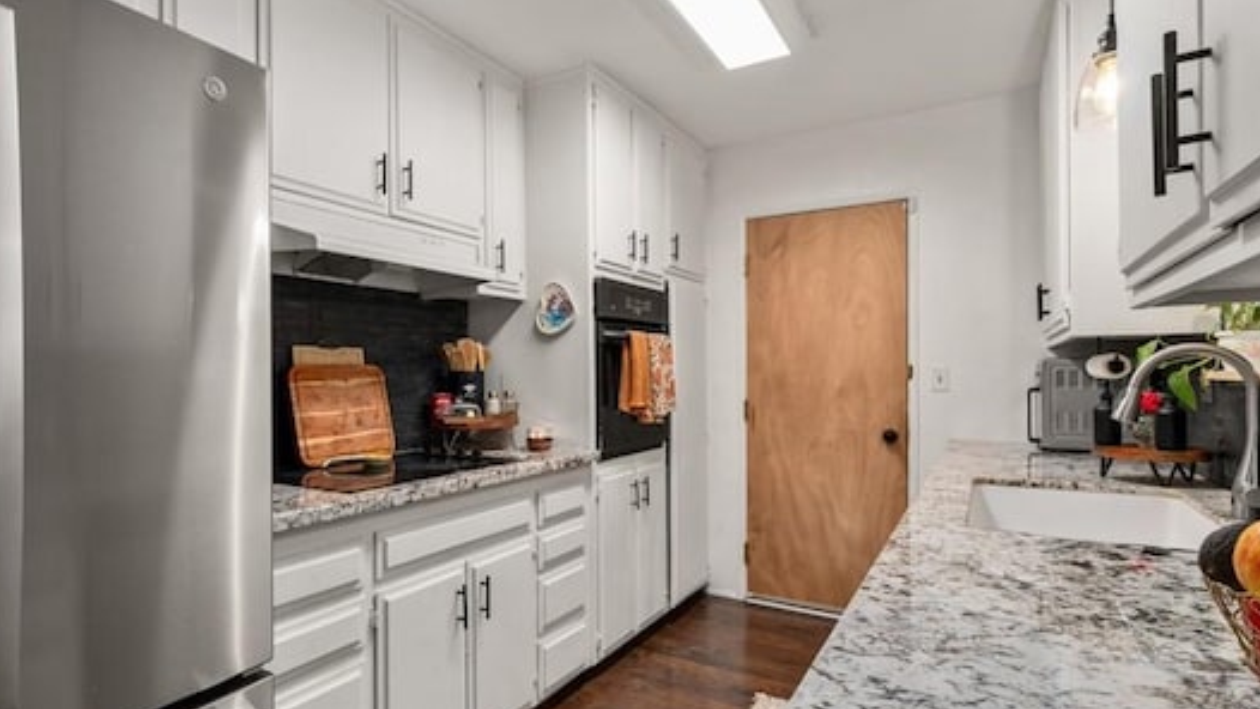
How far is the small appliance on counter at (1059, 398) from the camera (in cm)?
252.7
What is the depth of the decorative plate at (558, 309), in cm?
266.4
